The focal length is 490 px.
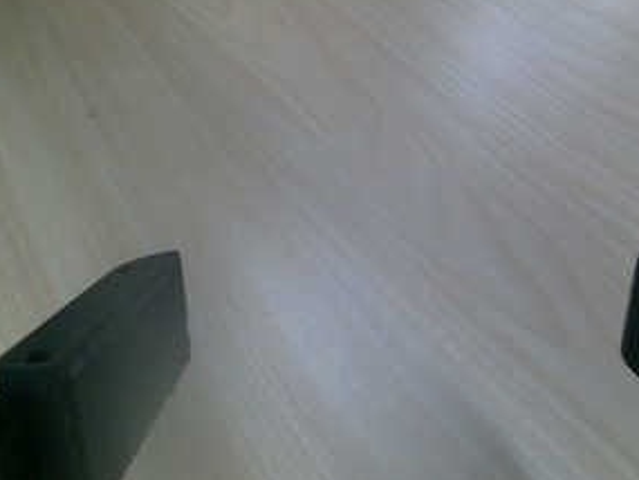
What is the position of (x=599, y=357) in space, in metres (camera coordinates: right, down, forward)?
(0.092, 0.039, 0.152)

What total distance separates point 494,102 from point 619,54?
0.079 m

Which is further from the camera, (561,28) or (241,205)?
(561,28)

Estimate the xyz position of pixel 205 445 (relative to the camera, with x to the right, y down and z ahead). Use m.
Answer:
(-0.034, 0.062, 0.149)

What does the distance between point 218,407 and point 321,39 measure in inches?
7.56

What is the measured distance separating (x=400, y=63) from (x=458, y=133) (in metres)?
0.055

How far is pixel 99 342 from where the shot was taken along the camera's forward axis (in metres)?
0.071

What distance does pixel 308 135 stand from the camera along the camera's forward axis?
218 millimetres

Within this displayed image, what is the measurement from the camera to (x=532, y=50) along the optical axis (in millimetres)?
243

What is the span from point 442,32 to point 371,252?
145 mm

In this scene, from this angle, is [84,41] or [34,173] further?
[84,41]

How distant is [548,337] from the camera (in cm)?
15.8

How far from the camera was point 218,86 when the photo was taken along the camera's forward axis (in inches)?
9.51

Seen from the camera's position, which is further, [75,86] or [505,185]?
[75,86]

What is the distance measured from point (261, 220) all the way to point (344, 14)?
0.146 metres

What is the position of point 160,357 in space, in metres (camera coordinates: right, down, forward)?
(-0.027, 0.020, 0.087)

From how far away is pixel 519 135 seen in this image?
0.210 metres

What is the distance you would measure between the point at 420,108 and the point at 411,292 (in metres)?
0.096

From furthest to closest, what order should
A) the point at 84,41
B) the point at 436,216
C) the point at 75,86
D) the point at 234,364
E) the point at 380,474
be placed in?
the point at 84,41 → the point at 75,86 → the point at 436,216 → the point at 234,364 → the point at 380,474

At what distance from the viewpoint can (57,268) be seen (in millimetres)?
190

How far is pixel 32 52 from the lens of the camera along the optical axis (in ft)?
0.878

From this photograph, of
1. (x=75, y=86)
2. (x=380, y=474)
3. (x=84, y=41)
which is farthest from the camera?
(x=84, y=41)

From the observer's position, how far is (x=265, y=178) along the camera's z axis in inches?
8.11
